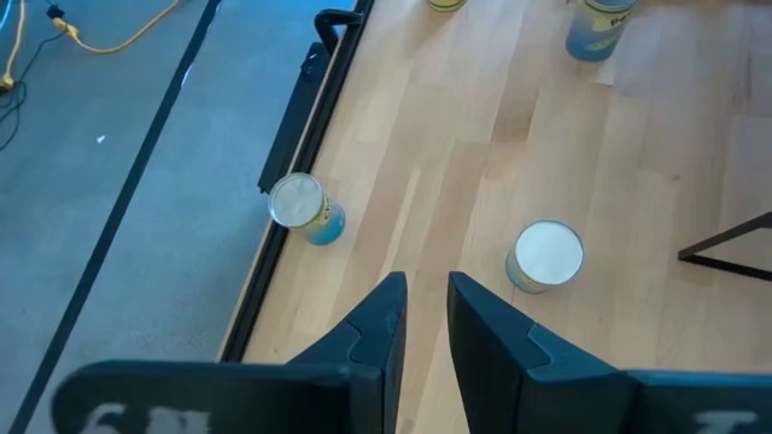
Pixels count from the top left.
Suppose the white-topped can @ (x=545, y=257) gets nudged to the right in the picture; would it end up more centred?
No.

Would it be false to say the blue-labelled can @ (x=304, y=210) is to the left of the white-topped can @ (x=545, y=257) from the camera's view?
No.

